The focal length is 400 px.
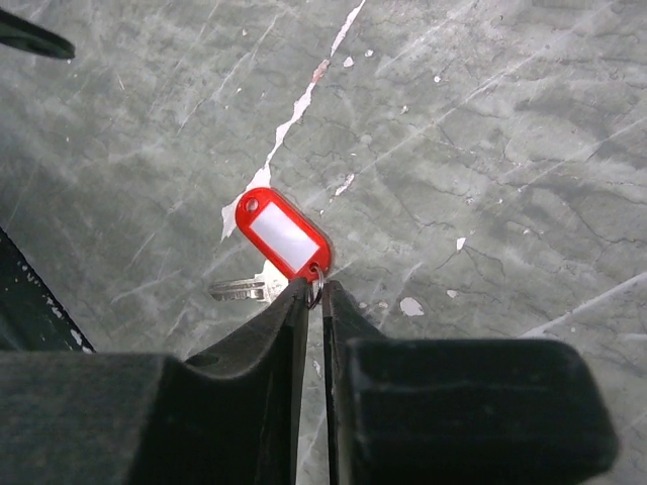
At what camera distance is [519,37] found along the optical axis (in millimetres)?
128

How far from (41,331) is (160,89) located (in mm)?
161

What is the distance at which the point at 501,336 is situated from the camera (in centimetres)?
13.1

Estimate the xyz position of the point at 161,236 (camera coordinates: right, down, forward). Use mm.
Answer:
(-84, -1, 195)

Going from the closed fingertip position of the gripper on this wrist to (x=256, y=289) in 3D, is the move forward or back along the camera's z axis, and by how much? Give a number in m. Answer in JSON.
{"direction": "forward", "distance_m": 0.022}

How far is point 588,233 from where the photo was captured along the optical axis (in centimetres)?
12.1

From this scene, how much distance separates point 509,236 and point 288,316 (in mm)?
77

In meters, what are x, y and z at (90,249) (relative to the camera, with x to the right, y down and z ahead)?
(-0.133, 0.005, 0.218)

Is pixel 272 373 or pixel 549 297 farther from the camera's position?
pixel 549 297

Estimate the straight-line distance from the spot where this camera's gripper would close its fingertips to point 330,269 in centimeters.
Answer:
0.9

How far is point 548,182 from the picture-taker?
125 millimetres

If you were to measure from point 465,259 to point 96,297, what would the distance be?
193 mm

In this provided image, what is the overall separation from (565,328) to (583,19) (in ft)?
0.315

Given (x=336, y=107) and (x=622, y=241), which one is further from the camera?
(x=336, y=107)

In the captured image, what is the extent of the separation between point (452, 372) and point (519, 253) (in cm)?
10.9

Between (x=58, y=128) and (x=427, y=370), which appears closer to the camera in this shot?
(x=427, y=370)

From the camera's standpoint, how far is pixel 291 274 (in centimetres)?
15.9

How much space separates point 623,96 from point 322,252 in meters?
0.108

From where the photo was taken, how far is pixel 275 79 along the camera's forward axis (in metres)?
0.167

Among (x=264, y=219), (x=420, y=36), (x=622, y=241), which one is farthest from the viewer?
(x=264, y=219)

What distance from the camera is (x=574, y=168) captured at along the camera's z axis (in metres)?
0.122

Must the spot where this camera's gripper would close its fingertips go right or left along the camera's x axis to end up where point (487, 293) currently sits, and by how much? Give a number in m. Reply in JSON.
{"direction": "right", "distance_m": 0.056}

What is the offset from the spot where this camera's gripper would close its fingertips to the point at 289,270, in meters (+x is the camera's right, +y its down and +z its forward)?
(-0.013, -0.005, 0.010)

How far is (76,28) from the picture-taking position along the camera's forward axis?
22.2 cm

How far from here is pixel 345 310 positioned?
10.8 cm

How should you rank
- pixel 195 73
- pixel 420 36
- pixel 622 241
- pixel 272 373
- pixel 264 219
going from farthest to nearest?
pixel 195 73 → pixel 264 219 → pixel 420 36 → pixel 622 241 → pixel 272 373

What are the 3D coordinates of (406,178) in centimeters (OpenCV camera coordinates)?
(2.7, -2.2, 14.4)
